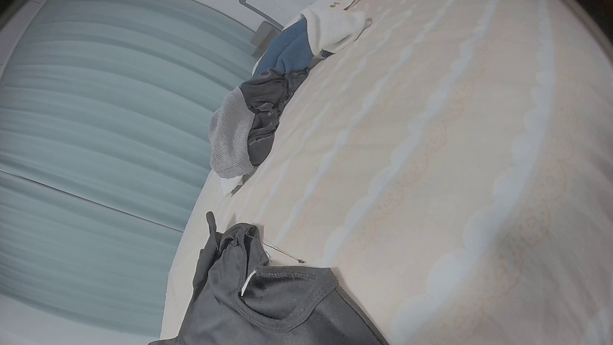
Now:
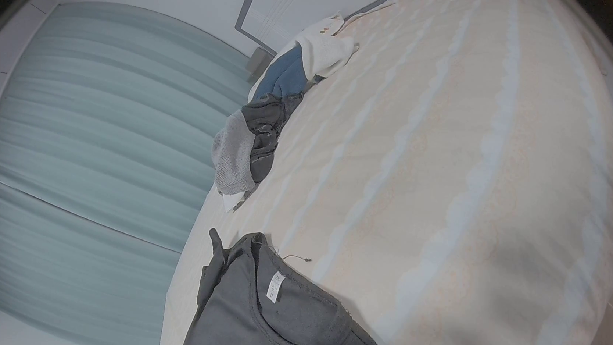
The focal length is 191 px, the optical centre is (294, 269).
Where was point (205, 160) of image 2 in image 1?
[207, 138]
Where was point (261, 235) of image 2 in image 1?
[254, 227]
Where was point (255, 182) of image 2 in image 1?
[253, 165]
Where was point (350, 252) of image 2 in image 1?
[347, 260]
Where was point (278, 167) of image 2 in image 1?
[278, 150]
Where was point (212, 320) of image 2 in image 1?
[207, 310]
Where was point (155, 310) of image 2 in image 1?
[158, 289]
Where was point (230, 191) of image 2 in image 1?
[226, 175]
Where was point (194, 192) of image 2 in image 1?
[196, 171]
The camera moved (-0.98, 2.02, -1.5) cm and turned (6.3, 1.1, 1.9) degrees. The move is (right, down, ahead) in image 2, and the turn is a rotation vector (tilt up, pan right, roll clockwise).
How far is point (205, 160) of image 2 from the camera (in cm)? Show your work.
Match in image 1: (207, 138)
Lens distortion: too large to triangulate
Estimated depth ~ 128.3 cm
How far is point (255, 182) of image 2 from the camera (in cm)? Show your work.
Match in image 1: (253, 165)
Lens distortion: too large to triangulate
Estimated depth ~ 36.8 cm
